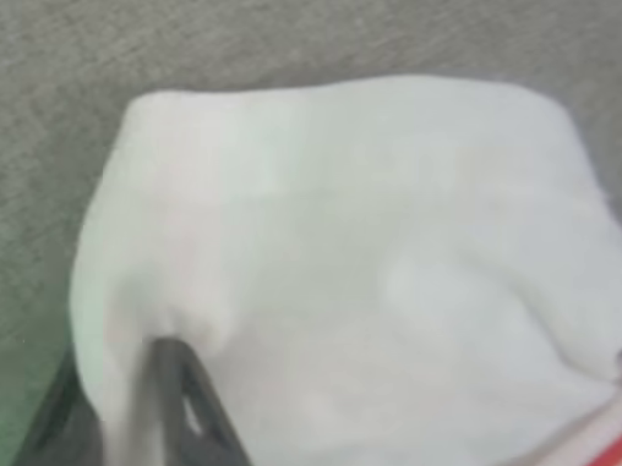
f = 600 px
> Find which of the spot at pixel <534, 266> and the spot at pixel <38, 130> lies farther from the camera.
spot at pixel <534, 266>
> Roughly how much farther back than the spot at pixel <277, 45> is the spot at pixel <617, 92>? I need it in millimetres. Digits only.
23
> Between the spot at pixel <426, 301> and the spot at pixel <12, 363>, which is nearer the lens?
spot at pixel <12, 363>
